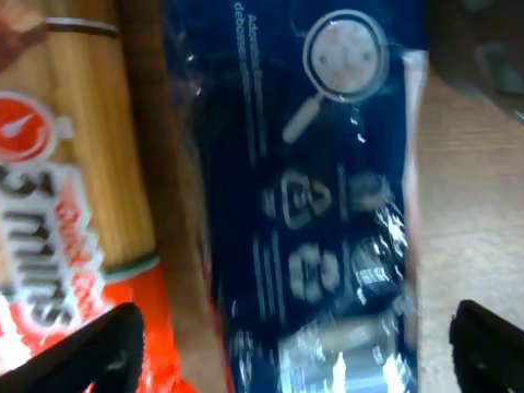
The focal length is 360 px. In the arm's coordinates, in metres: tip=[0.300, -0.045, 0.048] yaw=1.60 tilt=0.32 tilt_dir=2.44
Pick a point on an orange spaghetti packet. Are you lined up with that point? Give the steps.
Orange spaghetti packet: at (47, 218)
Going straight down, the gripper lands at: (305, 322)
Offset right in the image ~ -0.071 m
Offset up in the image ~ 0.023 m
Image right, in the arm's axes = (cos(yaw), sin(yaw)) = (cos(1.60), sin(1.60)) = (-0.029, 1.000)
Image up, in the arm's axes = (-sin(yaw), cos(yaw)) = (-1.000, -0.029)
Move = offset right * image right + offset up * image up = -0.071 * (-0.029, 1.000) + 0.023 * (-1.000, -0.029) = (-0.021, -0.072) m
Goal = tip + move = (0.300, -0.045) + (-0.021, -0.072) = (0.279, -0.117) m
Distance to move = sqrt((-0.021)**2 + (-0.072)**2) = 0.075 m
Lined up (within 0.02 m)? 0.075 >= 0.02, so no
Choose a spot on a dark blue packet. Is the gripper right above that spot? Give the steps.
Dark blue packet: at (308, 207)
Going straight down, the gripper lands at: (305, 322)
Offset right in the image ~ -0.002 m
Offset up in the image ~ 0.034 m
Image right, in the arm's axes = (cos(yaw), sin(yaw)) = (cos(1.60), sin(1.60)) = (-0.029, 1.000)
Image up, in the arm's axes = (-sin(yaw), cos(yaw)) = (-1.000, -0.029)
Move = offset right * image right + offset up * image up = -0.002 * (-0.029, 1.000) + 0.034 * (-1.000, -0.029) = (-0.034, -0.003) m
Goal = tip + move = (0.300, -0.045) + (-0.034, -0.003) = (0.266, -0.048) m
Distance to move = sqrt((-0.034)**2 + (-0.003)**2) = 0.034 m
Lined up (within 0.02 m)? 0.034 >= 0.02, so no
